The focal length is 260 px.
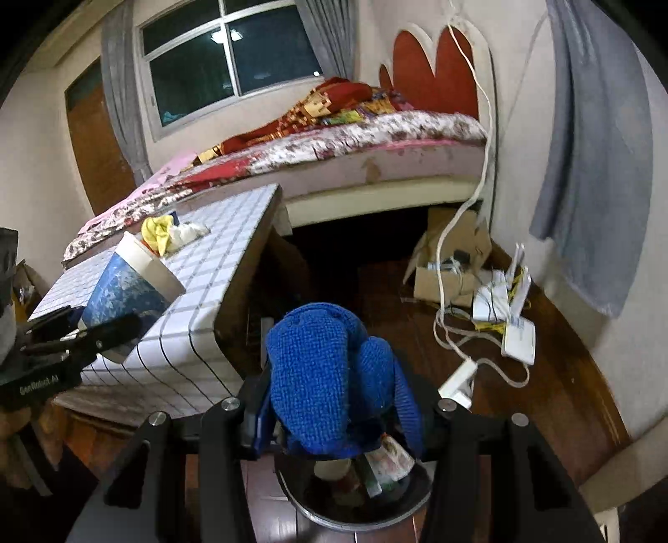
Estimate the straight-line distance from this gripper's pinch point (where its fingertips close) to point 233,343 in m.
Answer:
0.165

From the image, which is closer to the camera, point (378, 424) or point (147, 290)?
point (378, 424)

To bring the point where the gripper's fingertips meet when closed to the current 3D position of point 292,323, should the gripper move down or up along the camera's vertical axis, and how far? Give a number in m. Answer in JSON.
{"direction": "up", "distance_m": 0.022}

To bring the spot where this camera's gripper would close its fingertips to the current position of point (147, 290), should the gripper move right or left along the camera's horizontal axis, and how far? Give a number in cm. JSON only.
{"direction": "left", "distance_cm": 13.3}

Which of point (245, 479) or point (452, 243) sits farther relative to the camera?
point (452, 243)

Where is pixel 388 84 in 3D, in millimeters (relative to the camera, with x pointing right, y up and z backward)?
(376, 1460, -1389)

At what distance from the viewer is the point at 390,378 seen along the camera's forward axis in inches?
3.68

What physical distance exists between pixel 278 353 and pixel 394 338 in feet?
2.249

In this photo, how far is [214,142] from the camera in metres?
1.782

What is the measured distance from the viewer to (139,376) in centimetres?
25.5

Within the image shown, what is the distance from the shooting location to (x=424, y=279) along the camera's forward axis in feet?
2.535

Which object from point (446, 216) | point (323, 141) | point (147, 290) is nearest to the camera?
point (147, 290)

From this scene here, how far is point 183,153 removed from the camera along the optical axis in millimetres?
1709

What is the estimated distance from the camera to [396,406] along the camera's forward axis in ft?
0.287

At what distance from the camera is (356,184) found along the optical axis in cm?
74.3

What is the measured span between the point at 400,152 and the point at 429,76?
0.646m

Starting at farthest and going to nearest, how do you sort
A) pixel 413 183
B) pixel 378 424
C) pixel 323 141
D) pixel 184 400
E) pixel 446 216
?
pixel 446 216 > pixel 413 183 > pixel 323 141 > pixel 184 400 > pixel 378 424

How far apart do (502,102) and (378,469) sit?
109.5cm

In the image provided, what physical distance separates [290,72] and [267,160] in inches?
66.84

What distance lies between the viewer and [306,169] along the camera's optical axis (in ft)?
2.278

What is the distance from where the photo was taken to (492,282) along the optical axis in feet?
2.551

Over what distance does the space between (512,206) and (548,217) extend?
38.0 centimetres

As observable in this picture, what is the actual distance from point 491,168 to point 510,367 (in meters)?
0.676

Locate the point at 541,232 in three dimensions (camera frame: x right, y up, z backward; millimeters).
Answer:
(461, 125, -433)

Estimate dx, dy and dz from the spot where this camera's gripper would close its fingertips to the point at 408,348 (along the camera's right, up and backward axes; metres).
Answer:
(0.205, -0.136, -0.568)

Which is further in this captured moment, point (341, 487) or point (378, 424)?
point (341, 487)

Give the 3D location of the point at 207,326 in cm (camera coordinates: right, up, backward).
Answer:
(-13.0, -3.9, -23.4)
